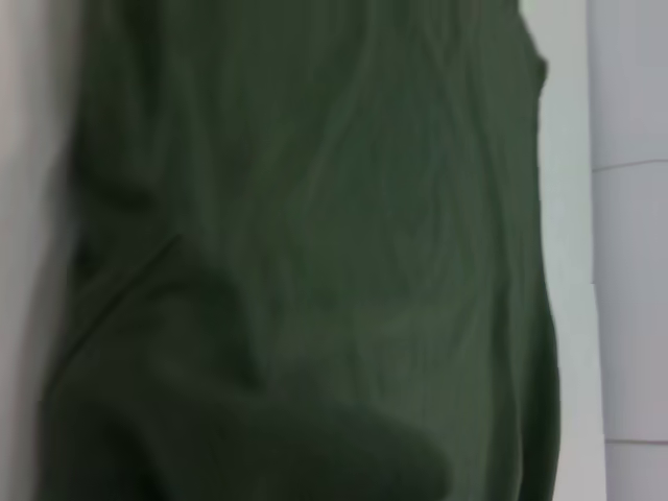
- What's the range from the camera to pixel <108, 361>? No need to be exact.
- Approx. 0.16 metres.
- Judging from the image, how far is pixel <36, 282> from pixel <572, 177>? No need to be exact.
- Approx. 0.75 metres.
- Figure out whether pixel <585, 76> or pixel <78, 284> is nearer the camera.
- Pixel <78, 284>.
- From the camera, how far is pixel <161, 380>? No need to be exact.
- Approx. 0.16 metres.
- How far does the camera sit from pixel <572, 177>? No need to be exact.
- Approx. 0.79 metres.
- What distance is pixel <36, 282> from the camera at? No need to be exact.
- Approx. 0.15 metres.
